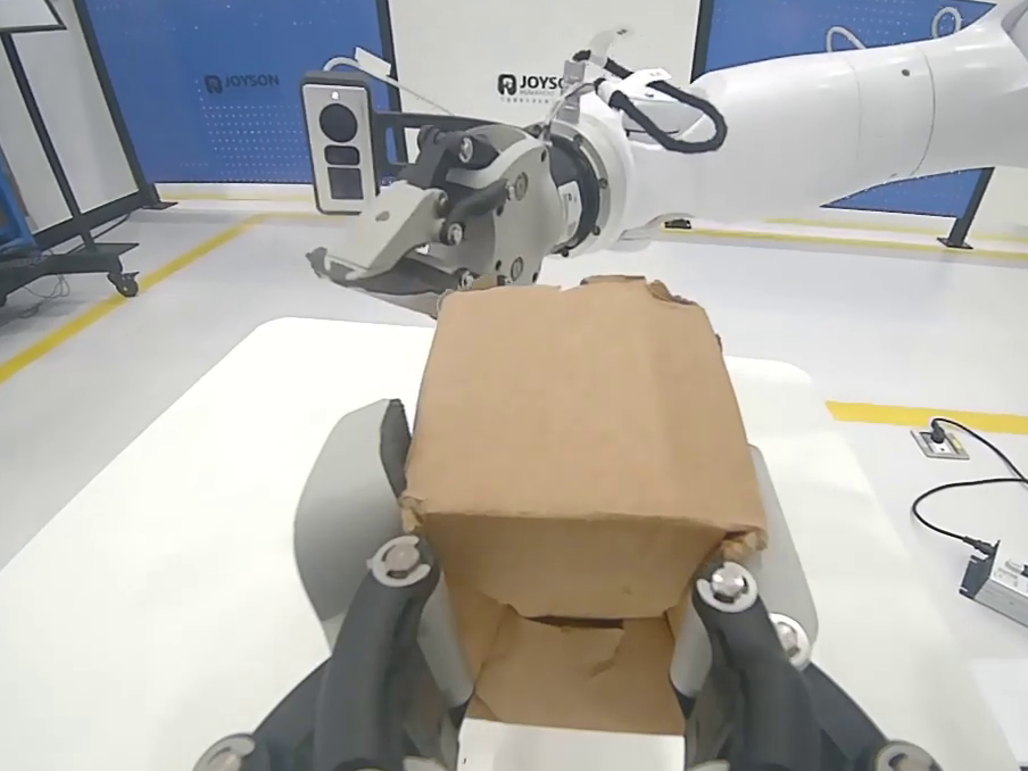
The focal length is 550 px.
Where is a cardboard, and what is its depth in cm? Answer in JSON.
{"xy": [578, 457], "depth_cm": 10.1}
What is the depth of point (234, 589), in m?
0.324
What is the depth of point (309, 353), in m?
0.546
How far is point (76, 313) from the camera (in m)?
1.921
